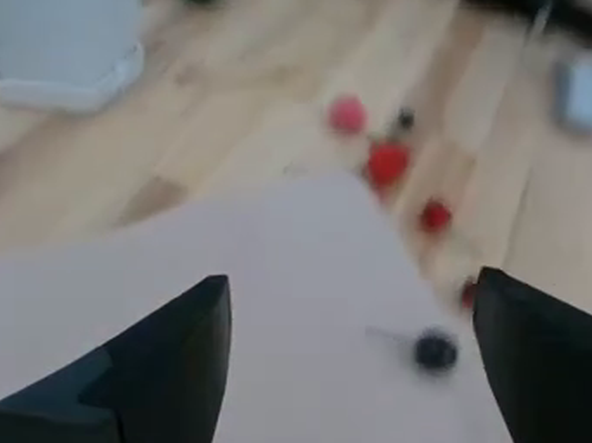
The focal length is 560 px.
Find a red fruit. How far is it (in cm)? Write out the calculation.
Position in the image: (386, 165)
Edges: (380, 187), (393, 144)
Size in pixels = √((393 - 380)² + (187 - 144)²) = 45 px
Actual size ≈ 3.5 cm
Depth = focal length · actual size / size in pixels = 560 · 3.5 / 45 = 43.6 cm
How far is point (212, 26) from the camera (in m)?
0.552
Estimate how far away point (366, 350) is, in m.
0.339
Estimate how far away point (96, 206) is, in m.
0.380
